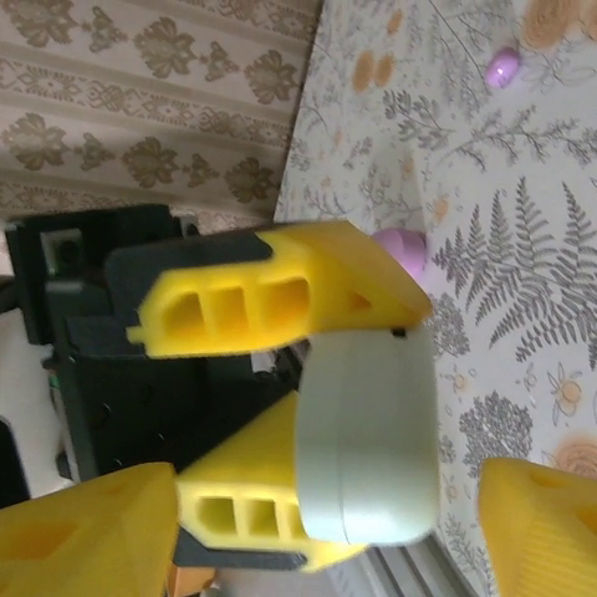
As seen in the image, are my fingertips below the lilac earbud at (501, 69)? Yes.
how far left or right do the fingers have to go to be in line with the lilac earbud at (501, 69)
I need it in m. Lining my fingers up with the lilac earbud at (501, 69) takes a sideways move of 0.107m to the right.
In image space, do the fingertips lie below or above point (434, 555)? The fingertips appear above point (434, 555) in the picture.
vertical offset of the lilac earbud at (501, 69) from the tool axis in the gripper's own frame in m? In the gripper frame, the vertical correction needed to align with the lilac earbud at (501, 69) is 0.074m up.
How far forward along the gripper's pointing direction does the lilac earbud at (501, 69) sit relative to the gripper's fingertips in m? The axial distance from the jaws to the lilac earbud at (501, 69) is 0.246m.
